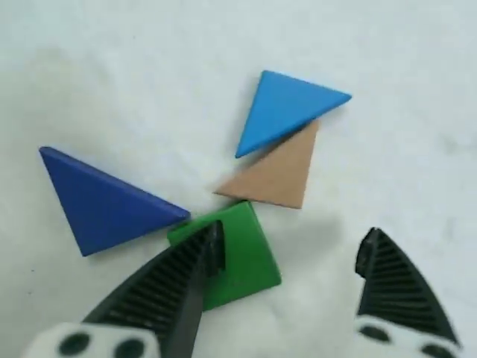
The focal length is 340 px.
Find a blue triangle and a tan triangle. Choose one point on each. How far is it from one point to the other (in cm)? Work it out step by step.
Blue triangle: pixel (108, 212), depth: about 13.6 cm
Tan triangle: pixel (276, 180), depth: about 12.6 cm
Offset in the image plane: about 6.8 cm
Depth offset = 13.6 - 12.6 = 1.0 cm
Straight-line distance = sqrt(offset in the image plane^2 + depth offset^2) = sqrt(6.8^2 + 1.0^2) = 6.9 cm
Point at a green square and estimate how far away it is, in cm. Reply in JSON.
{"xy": [250, 272], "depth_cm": 13.0}
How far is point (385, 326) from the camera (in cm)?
7.6
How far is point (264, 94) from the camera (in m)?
0.121
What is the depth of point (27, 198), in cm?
15.1
